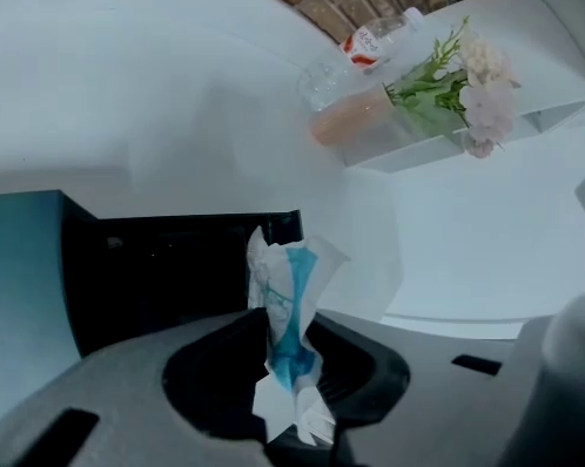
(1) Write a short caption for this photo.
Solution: Gripper holding a crumpled wrapper
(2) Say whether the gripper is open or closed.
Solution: The gripper is closed on a crumpled wrapper.
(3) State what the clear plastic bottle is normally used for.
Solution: Holding drinks
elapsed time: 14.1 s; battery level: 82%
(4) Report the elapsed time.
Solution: 14.1 s
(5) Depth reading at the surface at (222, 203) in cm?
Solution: About 16.3 cm
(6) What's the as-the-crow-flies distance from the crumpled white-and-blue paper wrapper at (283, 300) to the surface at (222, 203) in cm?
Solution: About 11.6 cm
